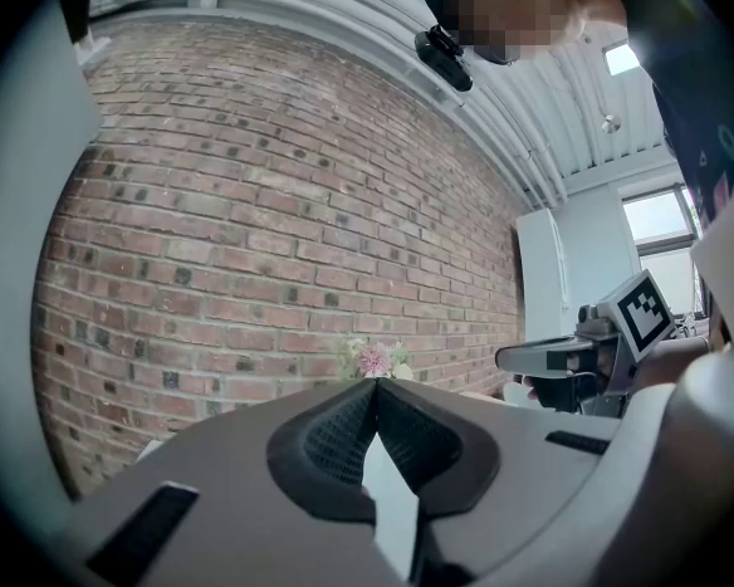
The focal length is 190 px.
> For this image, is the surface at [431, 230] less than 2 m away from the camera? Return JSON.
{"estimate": true}
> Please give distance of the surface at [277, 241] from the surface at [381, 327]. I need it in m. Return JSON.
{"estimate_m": 0.391}
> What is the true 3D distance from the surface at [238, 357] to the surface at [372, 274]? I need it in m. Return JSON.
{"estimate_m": 0.434}
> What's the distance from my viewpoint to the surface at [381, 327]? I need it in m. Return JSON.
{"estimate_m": 0.594}
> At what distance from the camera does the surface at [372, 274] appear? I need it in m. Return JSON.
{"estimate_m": 0.594}
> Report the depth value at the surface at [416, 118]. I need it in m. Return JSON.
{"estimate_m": 0.826}
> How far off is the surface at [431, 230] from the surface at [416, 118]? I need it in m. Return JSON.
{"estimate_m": 0.736}
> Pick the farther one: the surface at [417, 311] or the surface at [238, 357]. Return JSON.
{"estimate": "surface at [417, 311]"}
